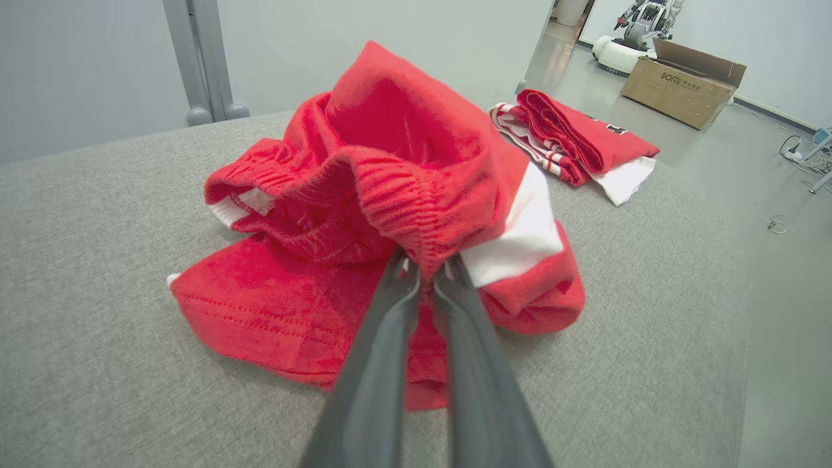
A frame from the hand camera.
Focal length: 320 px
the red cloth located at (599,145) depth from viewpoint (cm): 34.0
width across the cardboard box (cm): 42.0
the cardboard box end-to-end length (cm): 59.6
